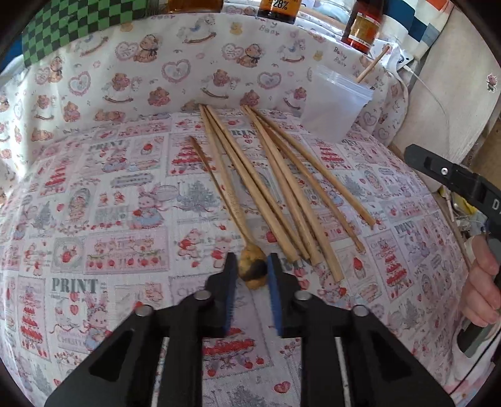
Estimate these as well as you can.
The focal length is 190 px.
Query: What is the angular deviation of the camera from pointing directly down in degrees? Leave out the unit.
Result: 38
